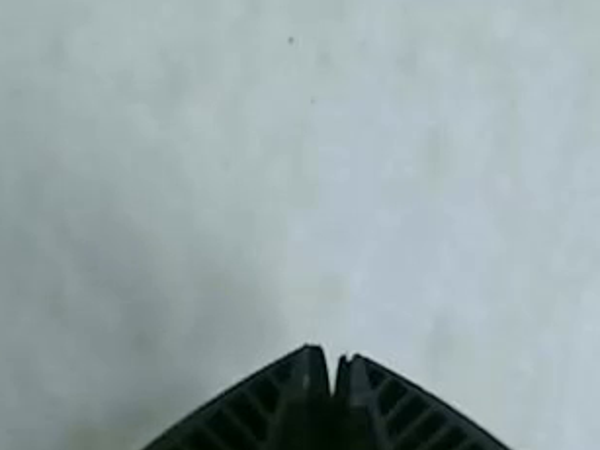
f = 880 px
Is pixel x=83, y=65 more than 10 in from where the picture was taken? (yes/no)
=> No
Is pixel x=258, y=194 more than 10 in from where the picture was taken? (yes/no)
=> No
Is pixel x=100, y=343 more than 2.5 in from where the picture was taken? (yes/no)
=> Yes
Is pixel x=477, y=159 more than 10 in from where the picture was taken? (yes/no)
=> No
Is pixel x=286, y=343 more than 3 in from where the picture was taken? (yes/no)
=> Yes
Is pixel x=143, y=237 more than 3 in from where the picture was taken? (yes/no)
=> Yes
